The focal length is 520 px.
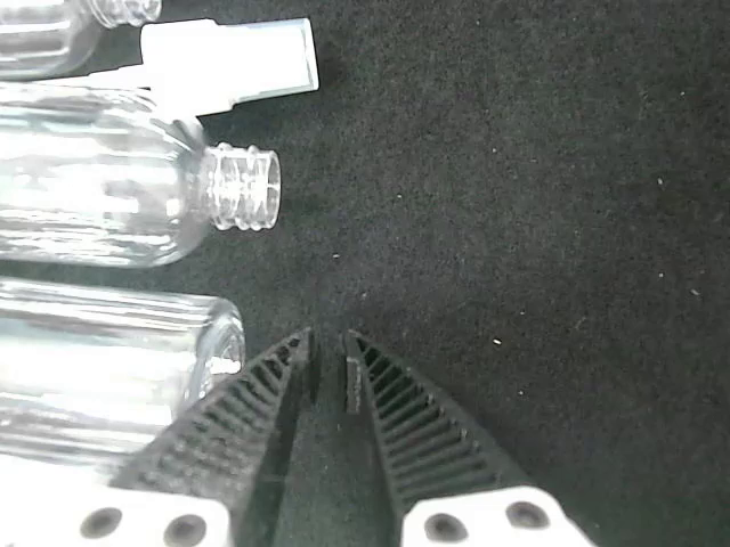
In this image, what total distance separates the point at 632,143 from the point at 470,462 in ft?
0.325

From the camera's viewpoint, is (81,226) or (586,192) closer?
(81,226)

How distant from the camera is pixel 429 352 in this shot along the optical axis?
0.137 metres

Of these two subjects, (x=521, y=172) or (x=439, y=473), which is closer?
(x=439, y=473)

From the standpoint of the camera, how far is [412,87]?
0.470 ft

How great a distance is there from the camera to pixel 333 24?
0.146 m

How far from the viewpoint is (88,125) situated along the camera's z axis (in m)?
0.113

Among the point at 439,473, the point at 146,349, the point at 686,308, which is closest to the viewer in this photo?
the point at 439,473

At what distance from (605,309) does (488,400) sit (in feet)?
0.126

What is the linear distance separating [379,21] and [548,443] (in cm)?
12.3

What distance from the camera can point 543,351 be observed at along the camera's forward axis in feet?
0.442

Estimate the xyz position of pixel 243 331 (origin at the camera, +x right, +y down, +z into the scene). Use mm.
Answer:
(-31, 17, 140)

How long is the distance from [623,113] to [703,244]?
4.0 centimetres

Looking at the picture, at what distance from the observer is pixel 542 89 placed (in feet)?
0.462

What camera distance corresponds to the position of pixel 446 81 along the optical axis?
0.143m

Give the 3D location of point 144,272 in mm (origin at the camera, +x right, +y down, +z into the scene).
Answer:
(-59, 2, 144)

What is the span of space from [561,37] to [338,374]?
11.0cm

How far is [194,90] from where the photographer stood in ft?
0.417

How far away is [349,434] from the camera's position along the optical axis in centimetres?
13.6

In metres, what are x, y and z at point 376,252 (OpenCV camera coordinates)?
(0.005, -0.004, 0.140)

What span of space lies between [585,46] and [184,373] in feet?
0.435

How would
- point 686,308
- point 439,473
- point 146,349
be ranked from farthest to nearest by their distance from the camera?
point 686,308, point 146,349, point 439,473

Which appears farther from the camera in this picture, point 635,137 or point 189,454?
point 635,137
